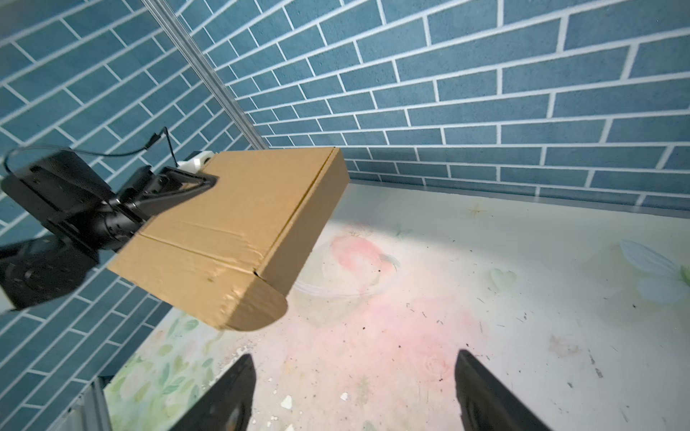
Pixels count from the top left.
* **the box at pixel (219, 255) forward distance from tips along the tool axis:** 4.4 inches
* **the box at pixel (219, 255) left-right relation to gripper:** Left
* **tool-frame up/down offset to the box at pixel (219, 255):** 1.0 inches down
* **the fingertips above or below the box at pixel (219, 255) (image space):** Below
